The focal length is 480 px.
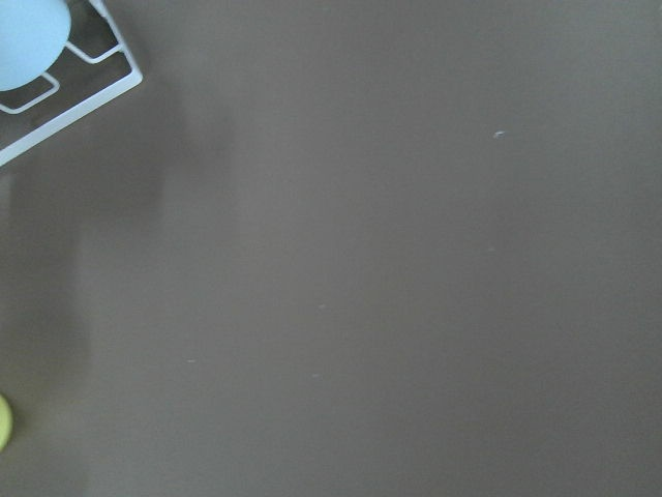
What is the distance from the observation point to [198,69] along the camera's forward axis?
1.227ft

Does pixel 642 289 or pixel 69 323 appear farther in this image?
pixel 69 323

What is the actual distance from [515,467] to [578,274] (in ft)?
0.458

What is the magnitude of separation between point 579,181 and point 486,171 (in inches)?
2.61

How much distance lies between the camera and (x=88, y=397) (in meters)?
0.350

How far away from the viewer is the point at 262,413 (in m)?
0.341

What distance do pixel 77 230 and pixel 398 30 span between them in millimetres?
288

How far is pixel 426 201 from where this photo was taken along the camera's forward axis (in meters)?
0.351

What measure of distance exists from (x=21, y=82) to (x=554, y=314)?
1.241 feet

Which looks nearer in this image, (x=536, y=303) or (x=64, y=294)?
(x=536, y=303)

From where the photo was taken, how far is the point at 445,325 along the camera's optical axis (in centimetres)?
34.0

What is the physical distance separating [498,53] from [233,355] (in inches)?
11.71

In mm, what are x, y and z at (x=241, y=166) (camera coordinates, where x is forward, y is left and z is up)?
(363, 68, 64)

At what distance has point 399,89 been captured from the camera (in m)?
0.362

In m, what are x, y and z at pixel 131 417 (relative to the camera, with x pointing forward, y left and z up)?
(0.346, 0.144, -0.120)

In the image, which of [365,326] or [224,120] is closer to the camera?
[365,326]

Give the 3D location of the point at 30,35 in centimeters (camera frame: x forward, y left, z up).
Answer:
(27.7, 17.4, 12.5)

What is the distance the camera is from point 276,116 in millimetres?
366

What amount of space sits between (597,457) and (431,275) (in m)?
0.164

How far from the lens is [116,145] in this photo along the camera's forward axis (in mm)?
371

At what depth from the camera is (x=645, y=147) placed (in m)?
0.346
